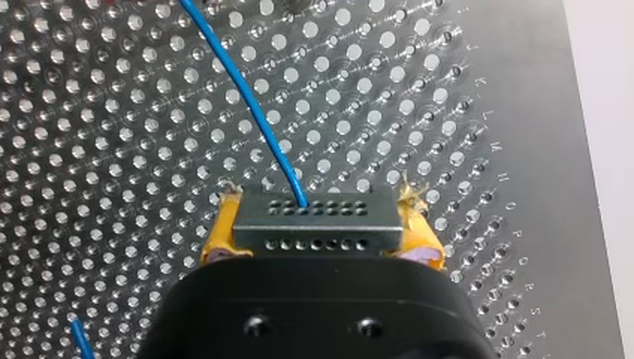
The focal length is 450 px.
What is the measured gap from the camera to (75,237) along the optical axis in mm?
336

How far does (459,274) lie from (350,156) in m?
0.110

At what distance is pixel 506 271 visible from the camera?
0.296 m

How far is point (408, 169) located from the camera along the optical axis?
0.282m

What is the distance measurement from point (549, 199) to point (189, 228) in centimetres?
23.9

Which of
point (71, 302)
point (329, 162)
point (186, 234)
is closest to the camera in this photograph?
point (329, 162)

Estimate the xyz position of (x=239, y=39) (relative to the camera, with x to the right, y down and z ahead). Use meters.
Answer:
(-0.046, -0.087, 0.269)

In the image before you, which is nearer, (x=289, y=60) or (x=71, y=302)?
(x=289, y=60)

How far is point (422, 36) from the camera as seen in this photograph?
0.255 m

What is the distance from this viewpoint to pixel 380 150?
28.1 centimetres

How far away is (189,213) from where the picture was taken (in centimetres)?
31.5

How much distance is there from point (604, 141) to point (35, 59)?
357mm

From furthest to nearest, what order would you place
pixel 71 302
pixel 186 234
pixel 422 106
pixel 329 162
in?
pixel 71 302 > pixel 186 234 > pixel 329 162 > pixel 422 106

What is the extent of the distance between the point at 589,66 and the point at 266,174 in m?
0.200

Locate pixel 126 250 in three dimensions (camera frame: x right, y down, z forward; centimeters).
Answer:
(-14.1, 4.9, 33.4)

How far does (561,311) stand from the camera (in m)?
0.301

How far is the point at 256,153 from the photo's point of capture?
0.292 m

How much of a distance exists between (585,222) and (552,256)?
1.15 inches

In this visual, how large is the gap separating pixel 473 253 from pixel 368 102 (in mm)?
122

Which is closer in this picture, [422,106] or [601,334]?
[422,106]

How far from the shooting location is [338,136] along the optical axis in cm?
28.1

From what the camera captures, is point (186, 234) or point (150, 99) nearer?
point (150, 99)

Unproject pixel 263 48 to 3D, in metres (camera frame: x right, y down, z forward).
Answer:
(-0.031, -0.081, 0.269)
